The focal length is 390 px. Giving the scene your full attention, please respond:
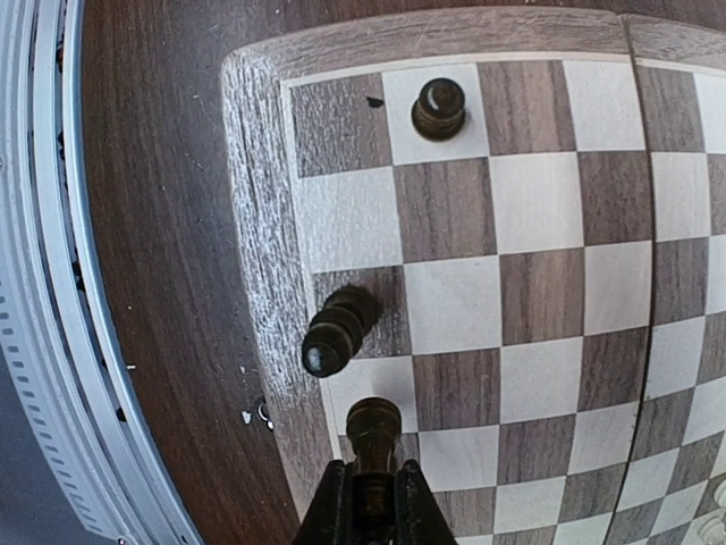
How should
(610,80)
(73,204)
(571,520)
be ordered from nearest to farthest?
1. (610,80)
2. (571,520)
3. (73,204)

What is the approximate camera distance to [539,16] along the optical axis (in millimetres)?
99

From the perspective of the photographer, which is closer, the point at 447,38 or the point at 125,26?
the point at 447,38

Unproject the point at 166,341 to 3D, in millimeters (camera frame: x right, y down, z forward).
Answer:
(-96, 34, 164)

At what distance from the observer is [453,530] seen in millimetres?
136

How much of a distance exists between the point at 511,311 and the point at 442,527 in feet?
0.241

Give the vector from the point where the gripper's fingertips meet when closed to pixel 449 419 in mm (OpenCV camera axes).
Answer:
(27, -2, 35)

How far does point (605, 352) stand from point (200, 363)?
0.553 ft

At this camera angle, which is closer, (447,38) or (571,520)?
(447,38)

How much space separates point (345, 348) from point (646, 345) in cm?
11.0

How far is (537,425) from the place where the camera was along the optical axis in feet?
0.405

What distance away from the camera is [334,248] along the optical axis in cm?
12.1

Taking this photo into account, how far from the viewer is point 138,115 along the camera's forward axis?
0.480 ft

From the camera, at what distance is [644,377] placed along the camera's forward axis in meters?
0.115

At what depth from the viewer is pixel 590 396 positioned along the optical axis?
0.391 ft

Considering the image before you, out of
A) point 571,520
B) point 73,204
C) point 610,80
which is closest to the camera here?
point 610,80

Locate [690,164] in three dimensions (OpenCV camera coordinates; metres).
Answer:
(0.114, -0.038, 0.100)

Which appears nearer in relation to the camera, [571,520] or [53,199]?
[571,520]

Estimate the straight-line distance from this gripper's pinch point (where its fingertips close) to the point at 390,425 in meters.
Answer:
0.018

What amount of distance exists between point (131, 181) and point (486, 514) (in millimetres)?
215

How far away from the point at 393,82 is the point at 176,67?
0.338ft

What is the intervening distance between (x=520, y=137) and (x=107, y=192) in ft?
0.589

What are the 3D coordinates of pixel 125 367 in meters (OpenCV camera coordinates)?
(-0.128, 0.051, 0.170)

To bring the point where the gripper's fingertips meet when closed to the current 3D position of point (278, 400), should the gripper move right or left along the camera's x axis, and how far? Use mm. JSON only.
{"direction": "left", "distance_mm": 35}

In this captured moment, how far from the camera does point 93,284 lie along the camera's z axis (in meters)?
0.163

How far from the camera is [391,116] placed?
0.112 metres

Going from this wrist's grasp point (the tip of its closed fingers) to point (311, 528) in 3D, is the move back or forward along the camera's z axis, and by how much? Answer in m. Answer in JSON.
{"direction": "back", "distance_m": 0.030}
